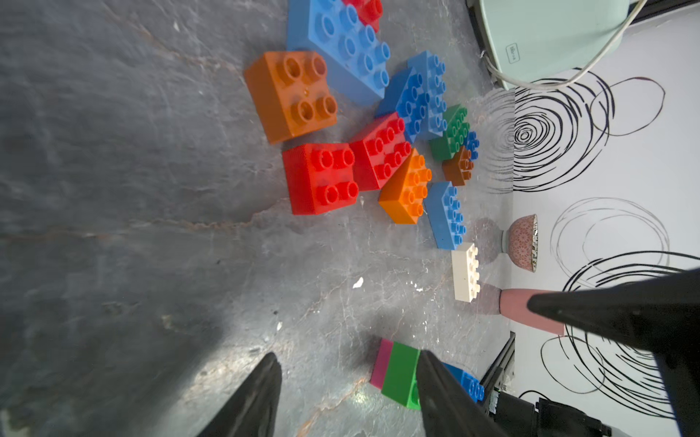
The lateral shift required before the jaws line up with the blue brick at 441,204 is 9.3 centimetres right.
Aiming the tool tip at the green brick at 399,389 without moving forward requires 3.5 centimetres right and 7.8 centimetres down.
Before approaching the orange brick at 295,102, the arm must first move 2.3 centimetres left and 8.3 centimetres up.
The camera is separated from the orange brick at 295,102 by 10.8 centimetres.
